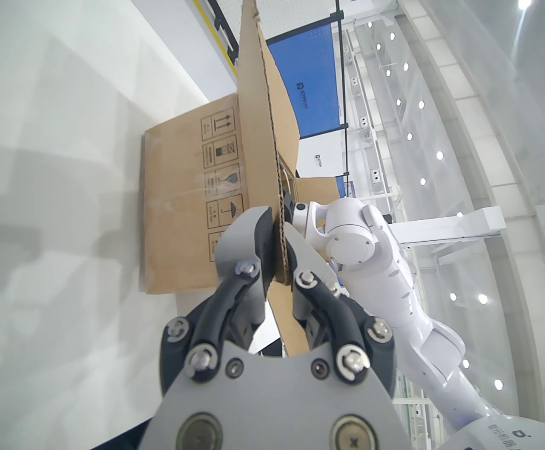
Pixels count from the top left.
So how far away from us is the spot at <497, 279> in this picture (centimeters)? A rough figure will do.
Approximately 406 centimeters.
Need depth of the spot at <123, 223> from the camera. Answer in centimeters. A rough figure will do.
I'd estimate 25 centimeters.
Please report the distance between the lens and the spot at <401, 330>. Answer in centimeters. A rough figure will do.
32 centimeters from the camera.
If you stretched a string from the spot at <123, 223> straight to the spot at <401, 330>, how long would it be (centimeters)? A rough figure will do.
Straight line: 44 centimeters.
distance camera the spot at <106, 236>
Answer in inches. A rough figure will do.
Around 9 inches.
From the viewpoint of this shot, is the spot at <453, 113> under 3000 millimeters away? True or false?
False.
